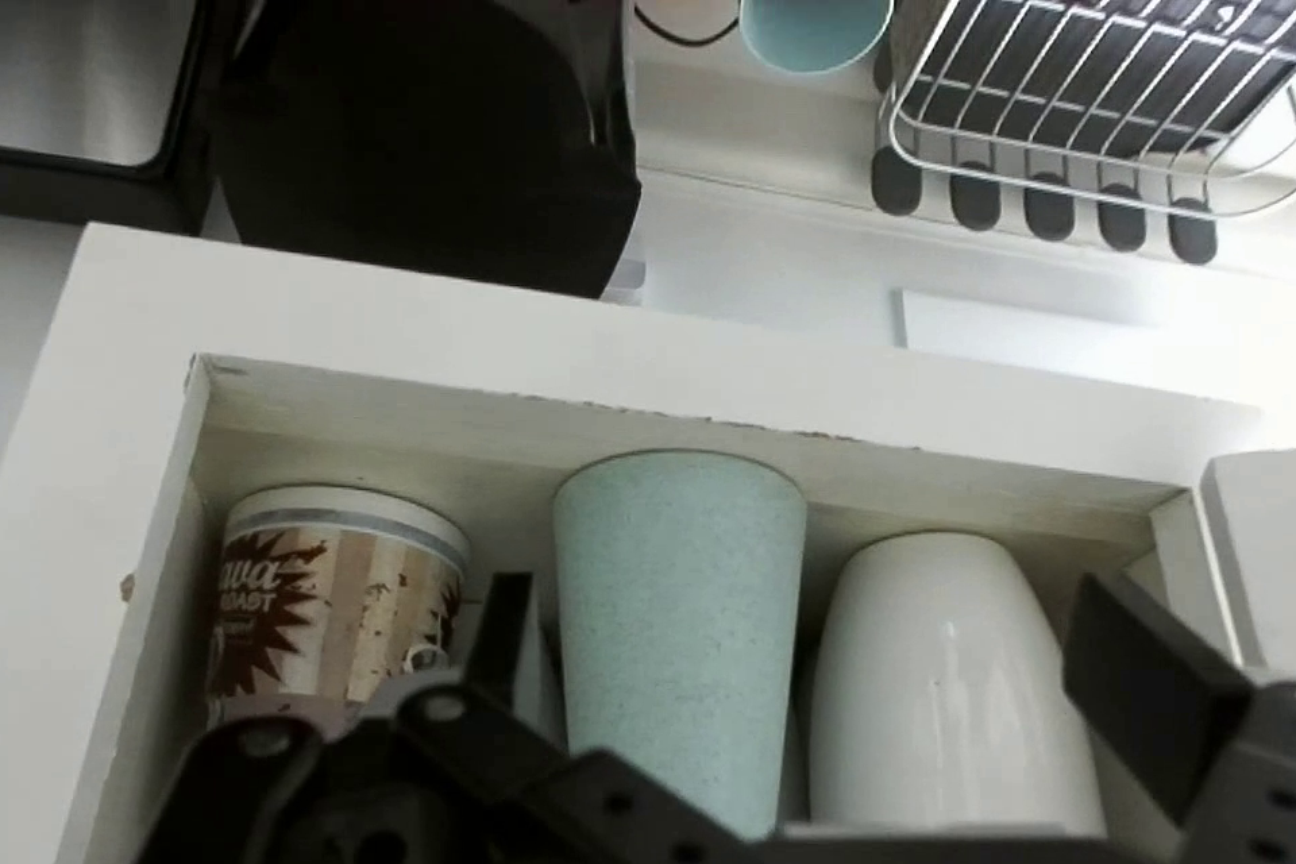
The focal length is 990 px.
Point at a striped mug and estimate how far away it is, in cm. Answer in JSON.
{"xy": [343, 596], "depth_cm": 32.8}
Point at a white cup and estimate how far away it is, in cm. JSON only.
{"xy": [951, 689], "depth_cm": 32.2}
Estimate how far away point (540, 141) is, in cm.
55.3
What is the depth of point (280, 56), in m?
0.539
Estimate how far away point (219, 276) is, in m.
0.284
